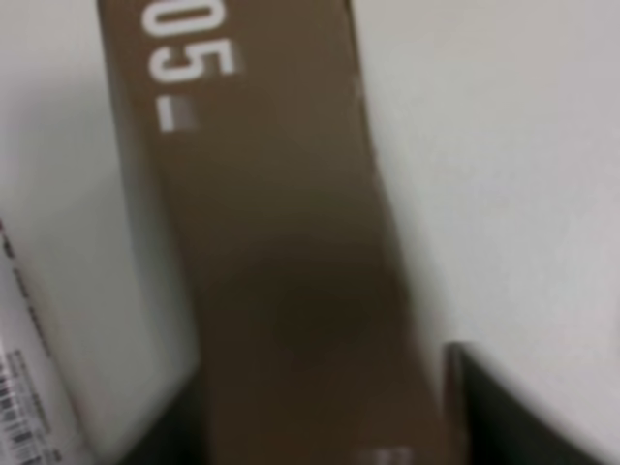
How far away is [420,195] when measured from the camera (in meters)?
0.136

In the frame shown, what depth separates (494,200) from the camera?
0.136 meters

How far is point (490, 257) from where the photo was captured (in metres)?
0.135

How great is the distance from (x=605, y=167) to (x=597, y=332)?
38 mm

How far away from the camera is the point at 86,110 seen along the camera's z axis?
0.135m

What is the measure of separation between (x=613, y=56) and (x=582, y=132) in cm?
2.0

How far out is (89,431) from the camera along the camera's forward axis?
12.6 cm

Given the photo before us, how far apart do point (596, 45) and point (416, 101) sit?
4.6cm

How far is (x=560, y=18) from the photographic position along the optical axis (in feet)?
0.465

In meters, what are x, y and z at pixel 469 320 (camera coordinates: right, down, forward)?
(0.036, 0.021, 0.133)

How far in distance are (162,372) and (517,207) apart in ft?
0.289

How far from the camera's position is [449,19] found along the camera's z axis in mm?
141

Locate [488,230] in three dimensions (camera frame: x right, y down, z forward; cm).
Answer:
(4.1, 0.0, 13.5)

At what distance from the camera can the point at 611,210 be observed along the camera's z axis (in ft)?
0.450

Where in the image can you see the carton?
(280, 242)
